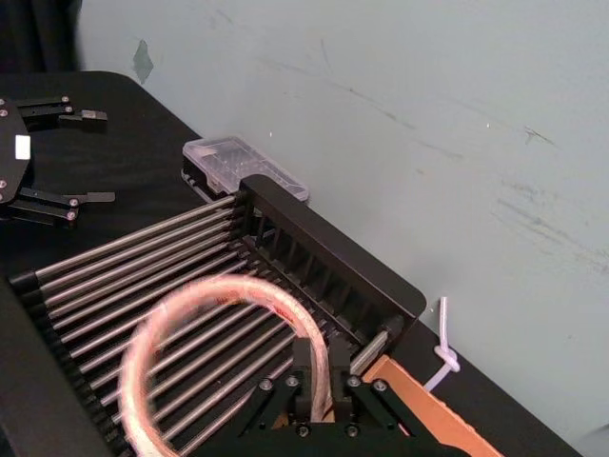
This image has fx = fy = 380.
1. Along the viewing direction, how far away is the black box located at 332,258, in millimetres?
330 millimetres
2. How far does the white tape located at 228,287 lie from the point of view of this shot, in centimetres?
19.3 centimetres
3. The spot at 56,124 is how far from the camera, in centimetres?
29.5 centimetres
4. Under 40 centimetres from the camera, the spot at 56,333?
yep
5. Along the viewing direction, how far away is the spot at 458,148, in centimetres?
33.1 centimetres
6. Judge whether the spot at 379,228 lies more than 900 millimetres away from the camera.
nope
